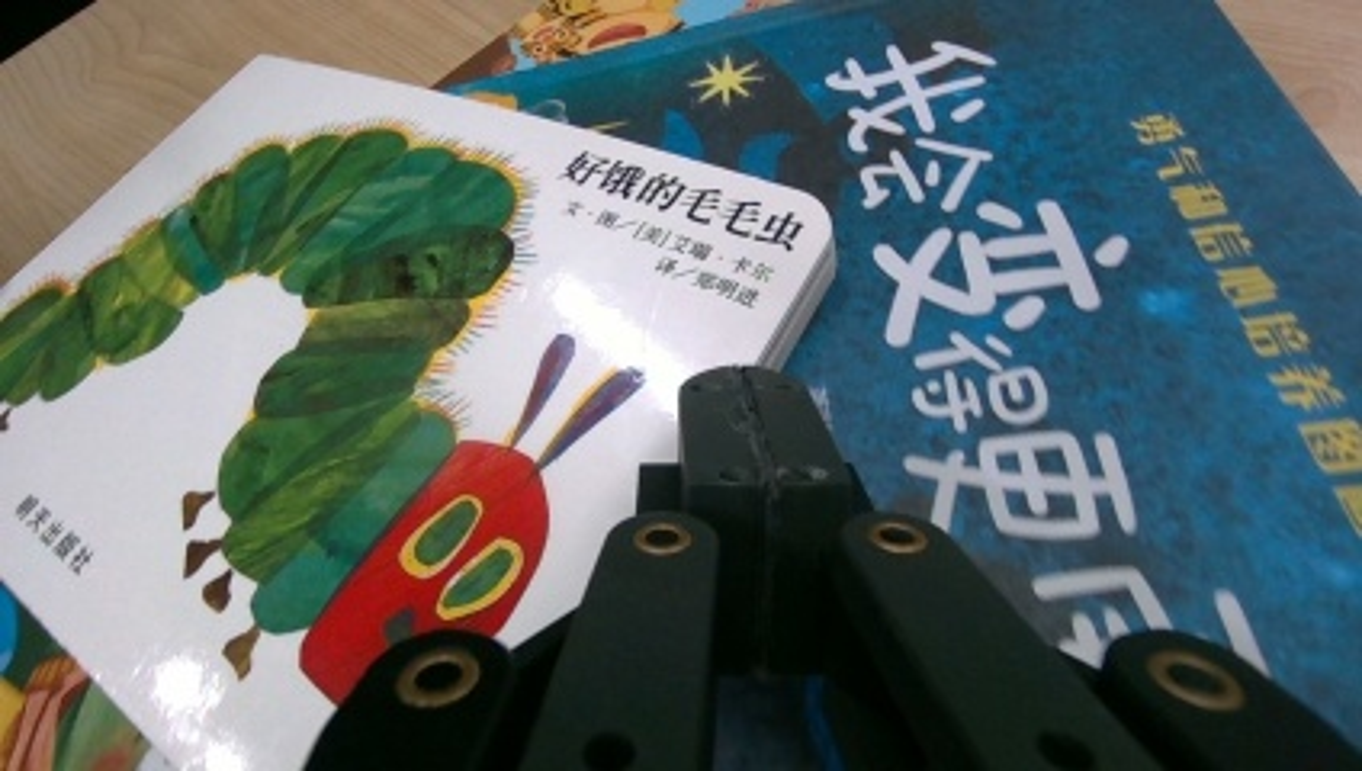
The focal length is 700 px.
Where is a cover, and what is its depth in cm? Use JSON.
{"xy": [361, 329], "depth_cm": 13.6}
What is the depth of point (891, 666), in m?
0.057
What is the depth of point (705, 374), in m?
0.096
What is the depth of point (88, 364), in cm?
14.7
